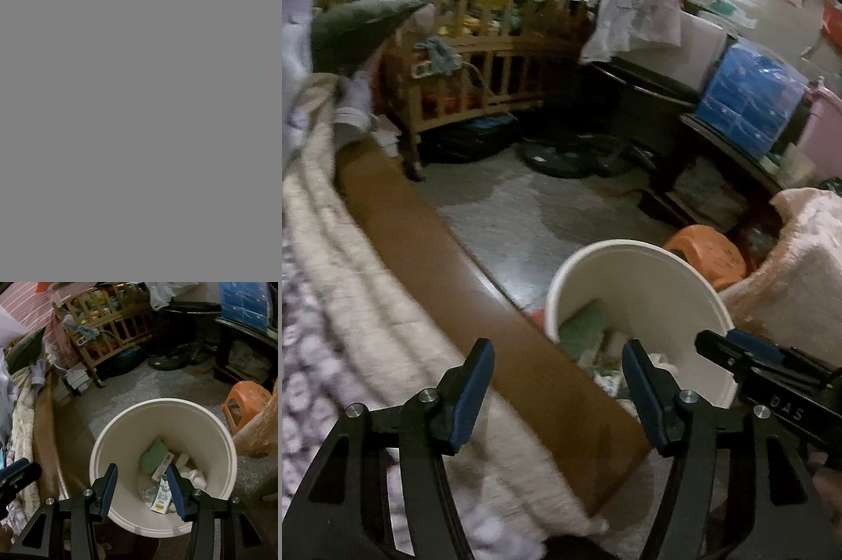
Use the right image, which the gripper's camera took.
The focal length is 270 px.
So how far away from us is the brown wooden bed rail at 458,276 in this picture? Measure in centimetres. 18.1 cm
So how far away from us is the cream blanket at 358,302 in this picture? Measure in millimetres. 120 mm
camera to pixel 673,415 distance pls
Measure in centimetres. 7.0 cm
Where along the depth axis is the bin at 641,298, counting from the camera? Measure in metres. 0.431 m
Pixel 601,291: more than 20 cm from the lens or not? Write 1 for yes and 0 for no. 1
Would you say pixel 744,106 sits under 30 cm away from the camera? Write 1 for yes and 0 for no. 0
